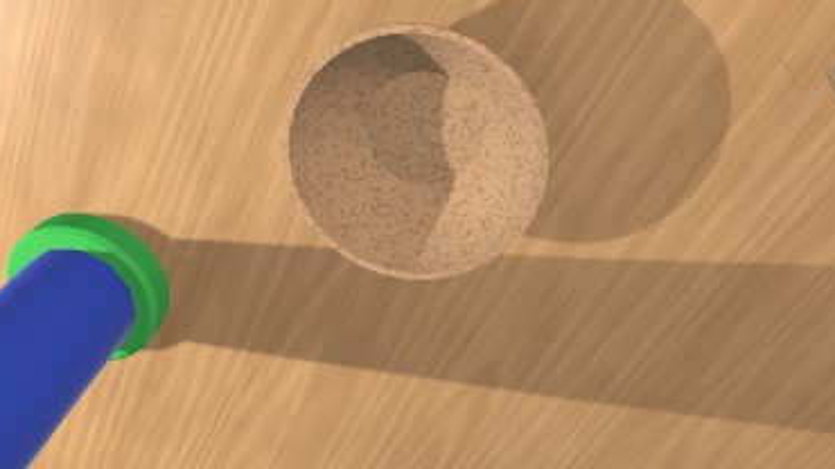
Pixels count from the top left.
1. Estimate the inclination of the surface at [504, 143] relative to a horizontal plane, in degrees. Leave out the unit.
48
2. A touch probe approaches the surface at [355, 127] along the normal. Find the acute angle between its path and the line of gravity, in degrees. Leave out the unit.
42
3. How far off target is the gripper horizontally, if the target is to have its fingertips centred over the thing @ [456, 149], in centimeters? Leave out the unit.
3.8
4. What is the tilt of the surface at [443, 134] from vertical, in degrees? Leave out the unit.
90
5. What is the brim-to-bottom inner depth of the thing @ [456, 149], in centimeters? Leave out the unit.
4.2
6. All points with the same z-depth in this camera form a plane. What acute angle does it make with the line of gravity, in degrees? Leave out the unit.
62
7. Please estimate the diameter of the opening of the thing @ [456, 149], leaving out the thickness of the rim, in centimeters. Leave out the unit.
11.3
